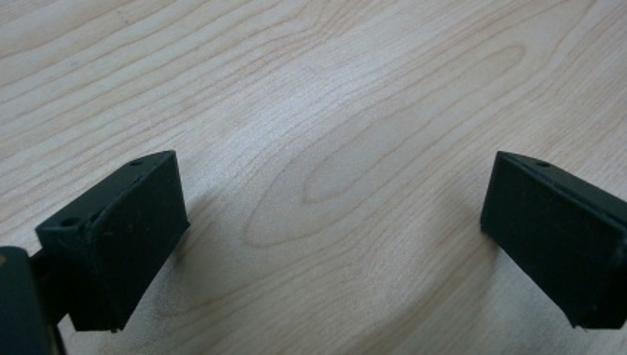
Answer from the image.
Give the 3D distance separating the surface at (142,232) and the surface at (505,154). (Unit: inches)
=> 3.5
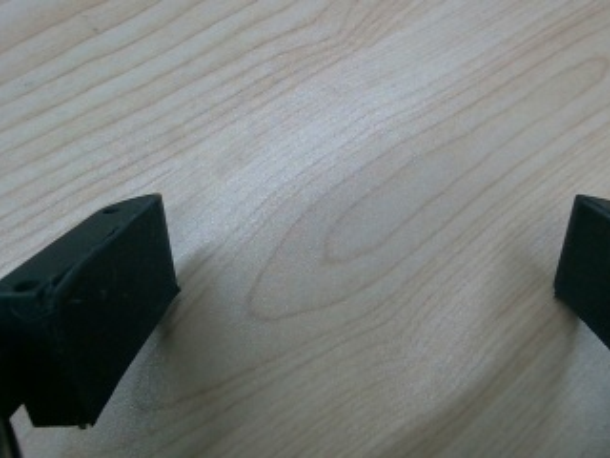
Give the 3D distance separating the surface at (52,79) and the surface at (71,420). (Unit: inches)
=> 4.1
